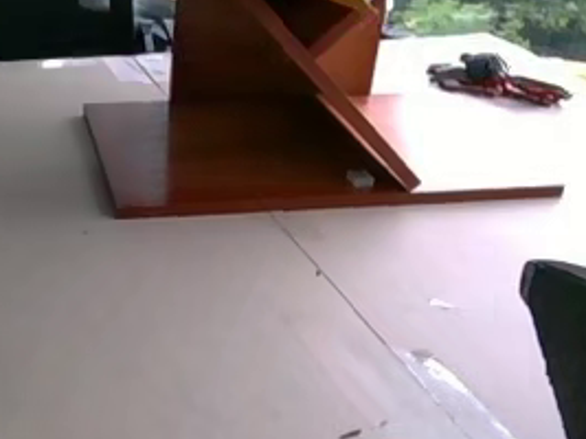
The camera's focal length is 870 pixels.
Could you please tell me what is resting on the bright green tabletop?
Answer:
The tabletop is actually whitish, with a wooden structure on it.
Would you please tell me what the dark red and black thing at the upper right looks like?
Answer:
It looks like a loose bundle of red and black material, possibly cables or straps, though I can't be sure.
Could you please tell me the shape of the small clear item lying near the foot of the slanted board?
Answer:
Small and roughly box-shaped
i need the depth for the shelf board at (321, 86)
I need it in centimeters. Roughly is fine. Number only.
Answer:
53
